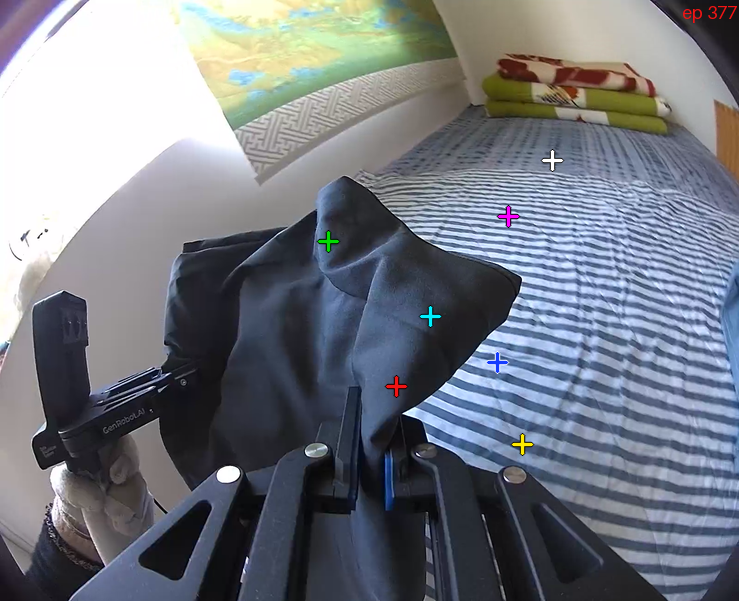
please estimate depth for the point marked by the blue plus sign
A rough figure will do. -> 30 centimeters
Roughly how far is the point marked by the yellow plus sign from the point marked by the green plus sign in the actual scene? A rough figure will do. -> 25 centimeters
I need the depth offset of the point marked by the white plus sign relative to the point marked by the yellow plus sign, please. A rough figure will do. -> 33 centimeters
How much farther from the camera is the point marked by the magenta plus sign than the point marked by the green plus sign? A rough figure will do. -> 33 centimeters
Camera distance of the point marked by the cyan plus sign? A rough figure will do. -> 9 centimeters
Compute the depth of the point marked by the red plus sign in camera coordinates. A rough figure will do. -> 9 centimeters
